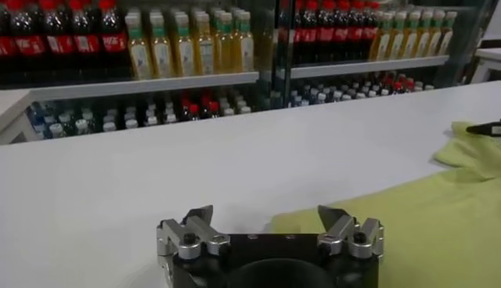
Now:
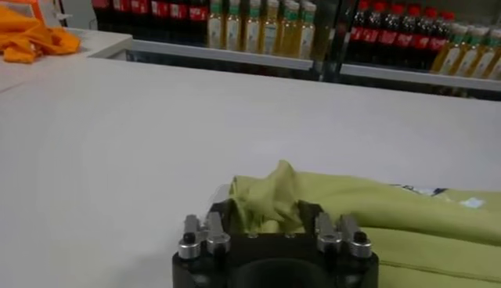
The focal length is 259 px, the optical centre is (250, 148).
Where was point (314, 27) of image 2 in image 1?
[252, 35]
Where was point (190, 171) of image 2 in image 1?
out of view
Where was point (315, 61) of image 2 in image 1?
[260, 71]
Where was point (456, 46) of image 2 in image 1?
[386, 32]
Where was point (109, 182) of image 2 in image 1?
out of view
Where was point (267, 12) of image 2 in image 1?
[198, 28]
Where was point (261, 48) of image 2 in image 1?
[200, 68]
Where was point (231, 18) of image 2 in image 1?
[157, 41]
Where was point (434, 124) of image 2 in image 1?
[437, 133]
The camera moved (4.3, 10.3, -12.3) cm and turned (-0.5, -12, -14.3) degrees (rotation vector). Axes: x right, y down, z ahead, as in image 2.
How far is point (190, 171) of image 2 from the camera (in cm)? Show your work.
In image 1: out of view, so can't triangulate
Depth: about 27.9 cm
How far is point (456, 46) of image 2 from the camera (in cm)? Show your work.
In image 1: (386, 32)
Lens distortion: small
With the camera's turn undone = (386, 32) rotated by (0.5, 12, 14.3) degrees = (496, 61)
Disparity in x = 496 - 456 = 40 px
Pixels from centre = 496 - 250 = 246 px
Depth = (focal length * move right - pixels from centre * move ahead) / disparity = (259 * 4.3 - 246 * (-12.3)) / 40 = (1113.7 - (-3025.8)) / 40 = 4139.5 / 40 = 103.5 cm
